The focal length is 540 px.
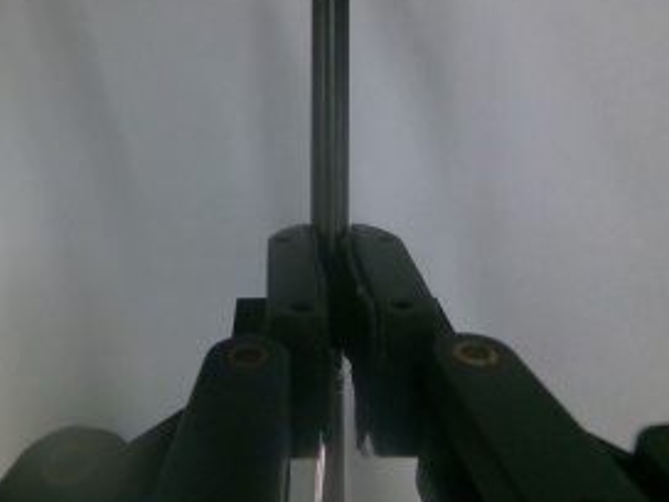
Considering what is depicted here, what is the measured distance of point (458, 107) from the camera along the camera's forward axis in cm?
16.7

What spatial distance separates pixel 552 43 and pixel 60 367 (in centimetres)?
18.2

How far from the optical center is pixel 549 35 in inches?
6.68

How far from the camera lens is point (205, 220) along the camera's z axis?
164 mm

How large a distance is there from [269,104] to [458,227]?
7.0 cm

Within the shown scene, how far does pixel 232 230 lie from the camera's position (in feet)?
0.54

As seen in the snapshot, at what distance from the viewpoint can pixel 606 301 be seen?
0.16m

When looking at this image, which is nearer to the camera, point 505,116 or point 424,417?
point 424,417

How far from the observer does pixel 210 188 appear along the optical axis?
6.49 inches

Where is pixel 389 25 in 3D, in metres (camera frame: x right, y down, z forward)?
(0.017, -0.072, 0.170)

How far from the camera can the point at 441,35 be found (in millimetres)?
170

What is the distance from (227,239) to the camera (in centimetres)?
16.3

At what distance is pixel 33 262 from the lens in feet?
0.53

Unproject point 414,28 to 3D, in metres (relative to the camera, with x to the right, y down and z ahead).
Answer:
(0.025, -0.071, 0.170)

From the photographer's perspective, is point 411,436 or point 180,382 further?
point 180,382

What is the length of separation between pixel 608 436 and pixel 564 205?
66 mm

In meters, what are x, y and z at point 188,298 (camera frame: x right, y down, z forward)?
(-0.045, 0.015, 0.161)

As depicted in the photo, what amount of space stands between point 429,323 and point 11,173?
0.508ft

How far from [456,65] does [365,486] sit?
0.13 m

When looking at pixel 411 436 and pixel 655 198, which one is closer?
pixel 411 436

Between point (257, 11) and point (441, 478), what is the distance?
15.3cm
